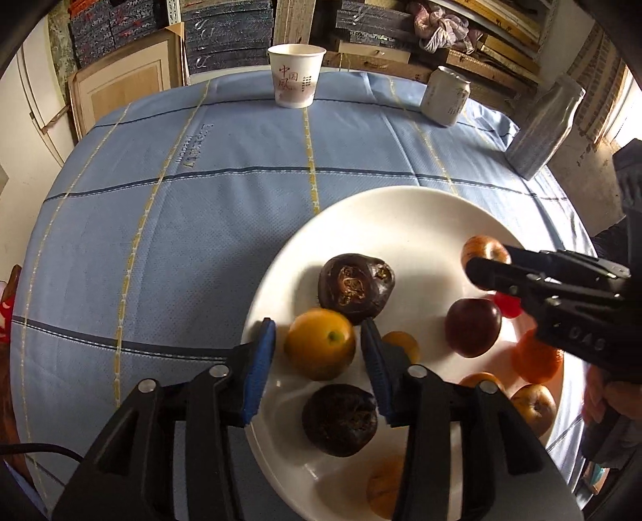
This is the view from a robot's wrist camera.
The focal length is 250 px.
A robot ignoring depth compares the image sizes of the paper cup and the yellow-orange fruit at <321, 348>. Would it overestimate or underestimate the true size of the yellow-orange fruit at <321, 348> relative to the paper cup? Overestimate
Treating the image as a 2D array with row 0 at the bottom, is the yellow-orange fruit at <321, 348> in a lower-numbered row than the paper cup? Yes
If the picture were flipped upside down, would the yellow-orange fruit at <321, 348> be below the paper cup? No
